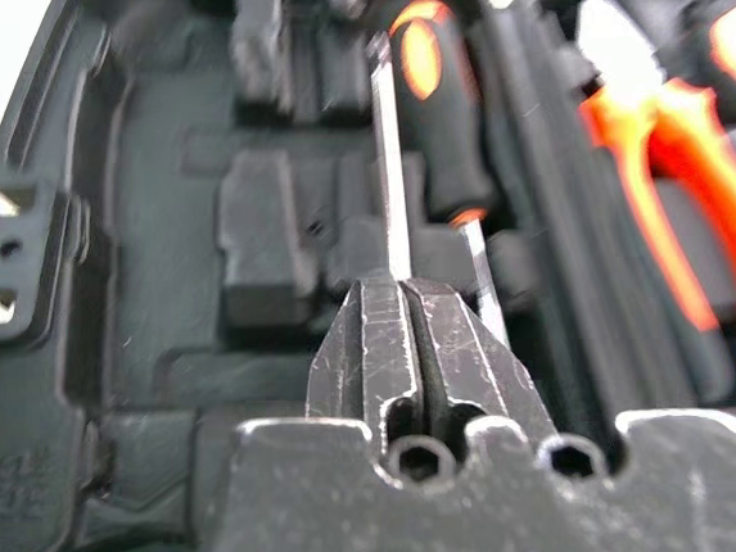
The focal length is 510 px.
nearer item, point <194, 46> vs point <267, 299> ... Point <267, 299>
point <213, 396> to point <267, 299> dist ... 1.1 inches
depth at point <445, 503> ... 1.8 inches
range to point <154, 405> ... 4.8 inches
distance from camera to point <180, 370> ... 5.0 inches
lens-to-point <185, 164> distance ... 6.1 inches
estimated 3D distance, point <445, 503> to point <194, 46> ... 7.1 inches
